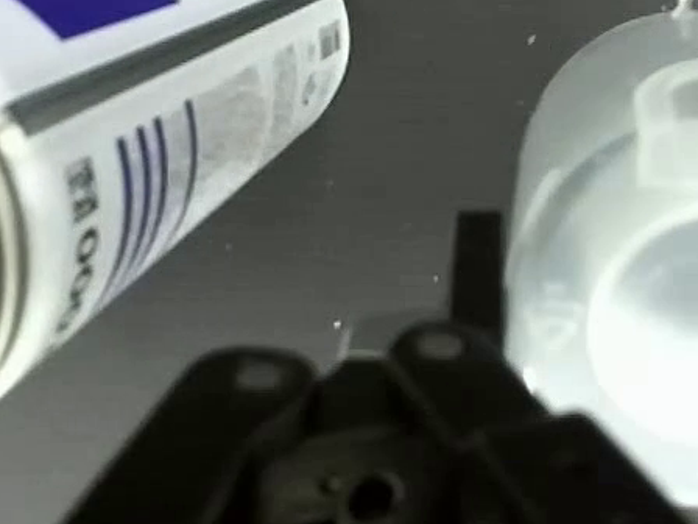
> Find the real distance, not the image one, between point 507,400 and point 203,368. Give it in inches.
1.2 inches.
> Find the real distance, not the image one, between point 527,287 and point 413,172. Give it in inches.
5.7 inches.
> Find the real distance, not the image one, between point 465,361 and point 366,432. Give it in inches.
0.5 inches.
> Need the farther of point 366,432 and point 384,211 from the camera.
Point 384,211.
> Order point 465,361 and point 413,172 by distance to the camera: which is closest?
Point 465,361.
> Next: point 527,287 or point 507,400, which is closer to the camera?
Point 507,400.
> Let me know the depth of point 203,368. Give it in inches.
4.7 inches.
